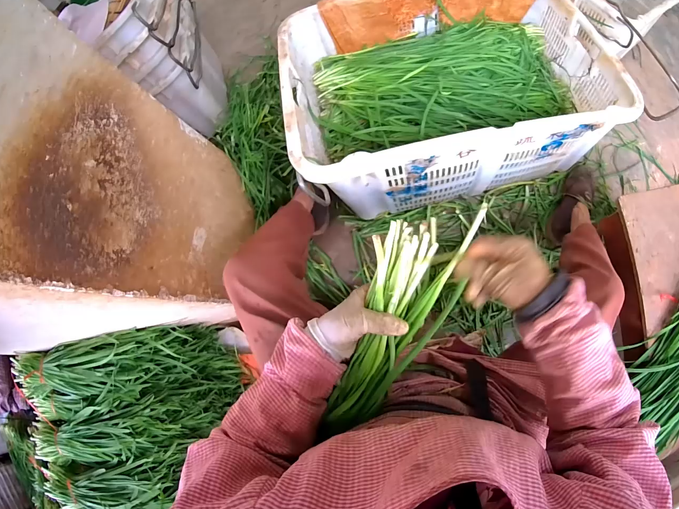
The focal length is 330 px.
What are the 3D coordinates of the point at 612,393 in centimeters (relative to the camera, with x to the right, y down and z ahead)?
(25.3, 13.5, 20.4)

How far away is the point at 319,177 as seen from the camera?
505mm

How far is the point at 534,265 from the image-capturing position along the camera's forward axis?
0.26 metres

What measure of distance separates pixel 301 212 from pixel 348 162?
0.839ft

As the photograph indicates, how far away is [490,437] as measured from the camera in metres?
0.21

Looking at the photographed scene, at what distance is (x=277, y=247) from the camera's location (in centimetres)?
54.7

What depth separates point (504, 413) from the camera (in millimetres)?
355

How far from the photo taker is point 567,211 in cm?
65.5

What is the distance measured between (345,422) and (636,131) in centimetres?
114.5

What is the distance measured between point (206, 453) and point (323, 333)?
0.18 metres

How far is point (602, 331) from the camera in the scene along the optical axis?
0.744 ft

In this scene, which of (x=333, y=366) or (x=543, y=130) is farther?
(x=543, y=130)

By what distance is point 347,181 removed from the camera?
0.55m

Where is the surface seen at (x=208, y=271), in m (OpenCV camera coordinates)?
(-0.238, 0.029, 0.552)

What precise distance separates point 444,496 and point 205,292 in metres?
0.47

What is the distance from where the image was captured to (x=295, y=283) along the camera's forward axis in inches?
19.63

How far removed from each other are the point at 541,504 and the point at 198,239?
0.60 meters

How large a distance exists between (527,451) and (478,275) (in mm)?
175

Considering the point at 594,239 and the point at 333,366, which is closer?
the point at 333,366

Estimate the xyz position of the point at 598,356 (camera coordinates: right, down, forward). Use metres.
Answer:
(0.238, 0.097, 0.221)
